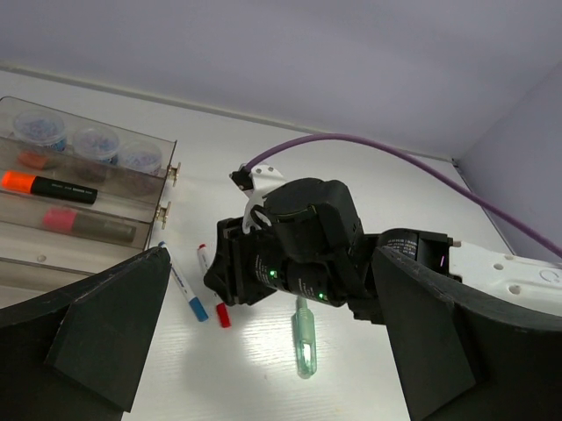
how much do we shift the wrist sideways to center the fingers on the orange highlighter
A. 327 mm to the left
B. 327 mm to the right
Answer: A
how much do we shift the wrist sideways to center the fingers on the pale green marker
A. 34 mm to the left
B. 34 mm to the right
Answer: B
how much do we shift the wrist sideways to center the fingers on the blue-capped pen near <188, 293>
A. 115 mm to the left
B. 115 mm to the right
Answer: A
how much do we shift the wrist sideways to center the fingers on the red-capped pen near <221, 309>
A. 73 mm to the left
B. 73 mm to the right
Answer: A
How far in front of the tool tip does the red-capped pen near <221, 309> sit along the tool axis, ignoring sideways offset?
A. 103 mm
B. 207 mm
Answer: A
Tell me the along-axis distance from the gripper's tips to the blue-capped pen near <188, 293>.
A. 64 mm
B. 215 mm
C. 117 mm
D. 35 mm
Answer: C
